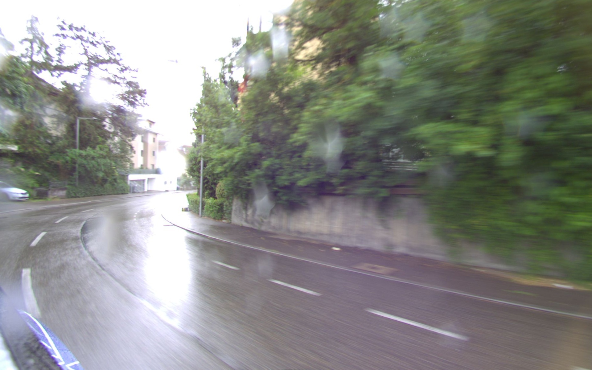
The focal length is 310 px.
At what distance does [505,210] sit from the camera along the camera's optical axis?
5.41 m

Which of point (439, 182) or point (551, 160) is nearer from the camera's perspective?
point (551, 160)

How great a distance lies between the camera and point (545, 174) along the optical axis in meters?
5.15

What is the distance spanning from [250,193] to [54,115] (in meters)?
38.7

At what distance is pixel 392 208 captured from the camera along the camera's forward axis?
7.24 metres

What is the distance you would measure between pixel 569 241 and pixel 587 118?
6.85 feet

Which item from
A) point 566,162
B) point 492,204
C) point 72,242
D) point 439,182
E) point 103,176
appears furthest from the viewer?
point 103,176

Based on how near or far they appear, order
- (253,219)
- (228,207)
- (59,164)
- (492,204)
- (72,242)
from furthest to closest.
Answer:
(59,164), (228,207), (253,219), (72,242), (492,204)

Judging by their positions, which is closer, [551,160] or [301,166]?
[551,160]

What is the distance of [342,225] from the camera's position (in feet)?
27.3

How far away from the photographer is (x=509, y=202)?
5398mm

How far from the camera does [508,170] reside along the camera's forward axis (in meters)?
5.21

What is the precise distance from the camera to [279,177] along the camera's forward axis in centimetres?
954

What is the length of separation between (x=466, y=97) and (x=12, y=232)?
12.9m

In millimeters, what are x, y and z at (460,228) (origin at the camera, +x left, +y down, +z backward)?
(-3313, 849, -6044)

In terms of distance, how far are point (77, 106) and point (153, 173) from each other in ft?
99.7

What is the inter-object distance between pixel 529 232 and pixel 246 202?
928 centimetres

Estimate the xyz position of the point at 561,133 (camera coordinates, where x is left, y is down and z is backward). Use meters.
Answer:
(-3.97, -0.72, -4.51)

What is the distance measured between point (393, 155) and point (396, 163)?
1.09 ft

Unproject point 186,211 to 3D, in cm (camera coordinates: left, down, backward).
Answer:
(619, 160, -1819)

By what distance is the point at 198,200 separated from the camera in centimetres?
1847

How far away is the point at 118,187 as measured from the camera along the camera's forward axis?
4273cm

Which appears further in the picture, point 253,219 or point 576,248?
point 253,219
